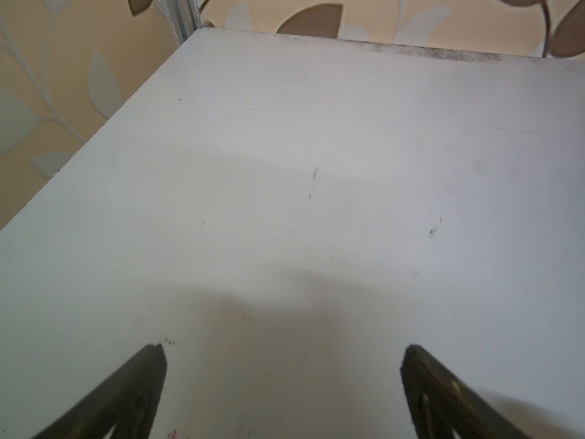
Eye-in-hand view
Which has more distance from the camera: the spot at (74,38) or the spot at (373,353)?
spot at (74,38)

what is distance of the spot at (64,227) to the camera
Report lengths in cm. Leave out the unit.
17.8

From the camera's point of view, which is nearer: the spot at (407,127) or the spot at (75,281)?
spot at (75,281)

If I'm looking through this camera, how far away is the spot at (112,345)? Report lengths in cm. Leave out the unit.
13.7

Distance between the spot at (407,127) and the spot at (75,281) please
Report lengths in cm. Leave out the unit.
29.3

